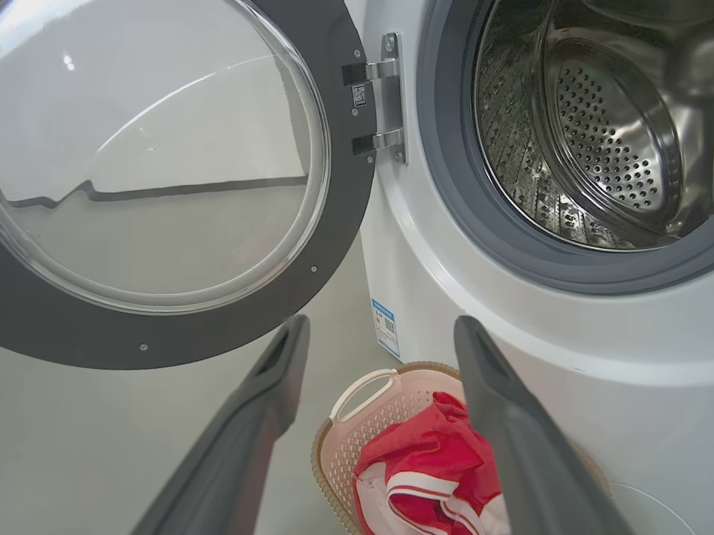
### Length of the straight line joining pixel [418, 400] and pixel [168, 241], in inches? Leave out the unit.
13.7

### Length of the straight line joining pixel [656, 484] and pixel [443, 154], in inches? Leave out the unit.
14.2

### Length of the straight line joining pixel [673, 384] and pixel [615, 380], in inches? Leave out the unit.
1.7

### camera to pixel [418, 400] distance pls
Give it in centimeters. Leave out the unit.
46.7

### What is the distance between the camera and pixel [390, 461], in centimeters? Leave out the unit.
37.6

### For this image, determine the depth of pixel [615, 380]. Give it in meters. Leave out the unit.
0.295

